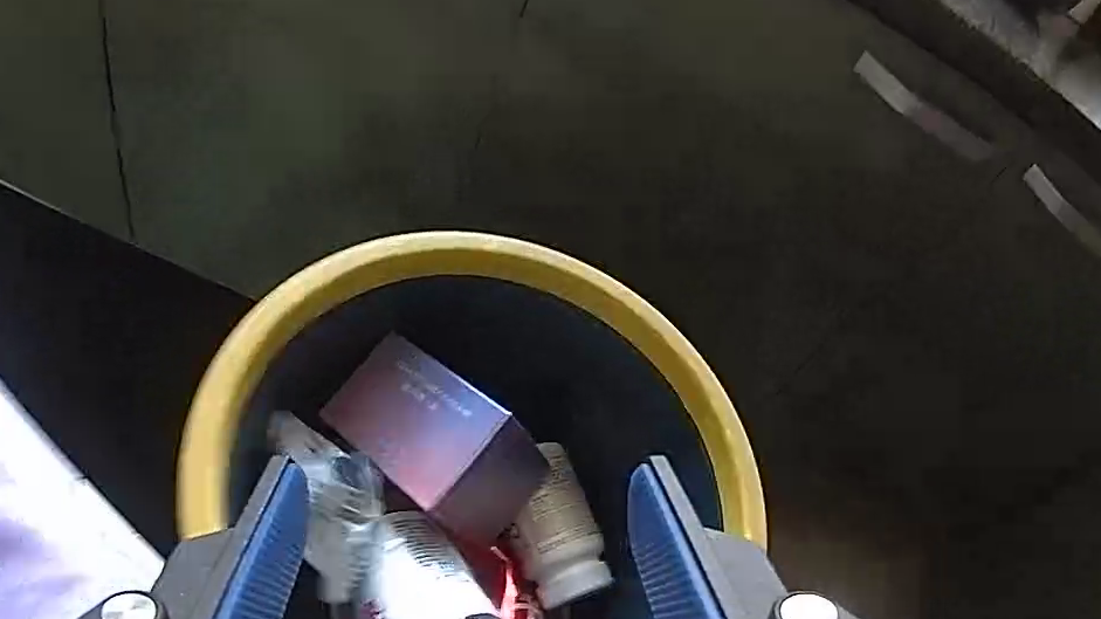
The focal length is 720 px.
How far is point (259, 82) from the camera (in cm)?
63.8
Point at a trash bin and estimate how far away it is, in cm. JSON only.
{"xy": [286, 337], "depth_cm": 27.5}
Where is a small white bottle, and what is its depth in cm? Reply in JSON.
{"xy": [568, 527], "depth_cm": 34.7}
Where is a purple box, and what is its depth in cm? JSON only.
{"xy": [438, 432], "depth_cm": 29.8}
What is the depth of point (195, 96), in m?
0.674
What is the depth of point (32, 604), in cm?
15.1
